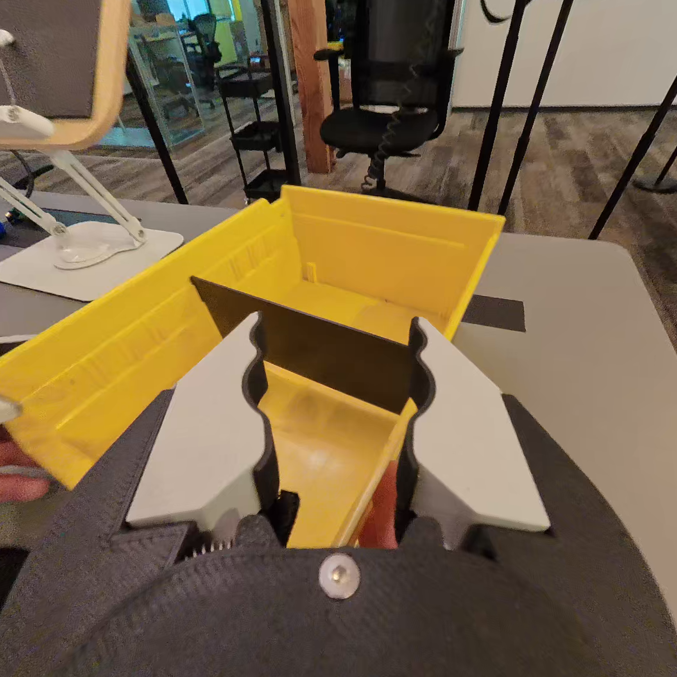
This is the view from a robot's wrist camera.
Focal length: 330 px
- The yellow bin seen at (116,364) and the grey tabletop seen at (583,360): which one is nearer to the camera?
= yellow bin
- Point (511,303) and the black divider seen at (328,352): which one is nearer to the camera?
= black divider seen at (328,352)
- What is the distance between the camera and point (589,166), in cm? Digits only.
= 244.2
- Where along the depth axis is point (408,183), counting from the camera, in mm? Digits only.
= 2464
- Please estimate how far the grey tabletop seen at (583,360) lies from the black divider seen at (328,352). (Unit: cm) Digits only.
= 22.5
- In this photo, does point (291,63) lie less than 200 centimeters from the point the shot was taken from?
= No.
